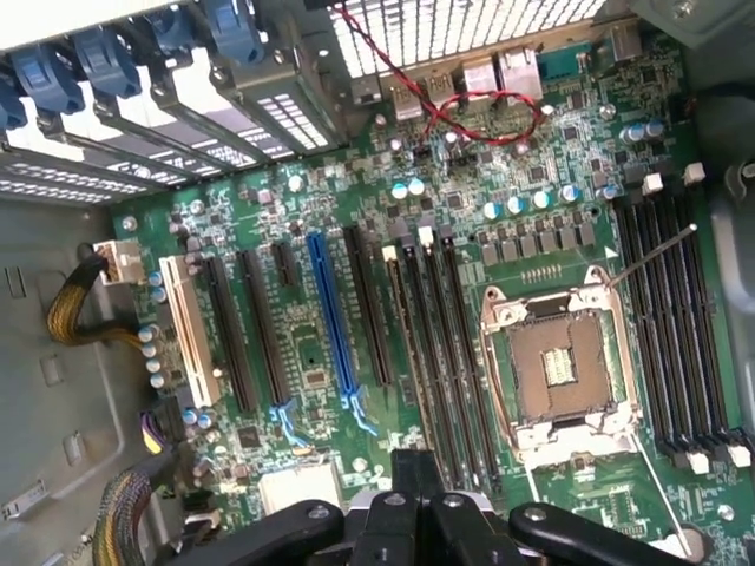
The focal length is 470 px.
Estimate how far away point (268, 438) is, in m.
0.27
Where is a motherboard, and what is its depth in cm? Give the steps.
Pixel: (409, 288)
Edge pixels: (155, 390), (720, 293)
Size in pixels = sqrt((720 - 155)^2 + (390 - 293)^2) = 573 px
True size: about 32.3 cm
Depth = focal length * true size / size in pixels = 470 * 32.3 / 573 = 26.5 cm
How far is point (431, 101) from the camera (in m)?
0.23
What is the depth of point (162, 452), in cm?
22.4
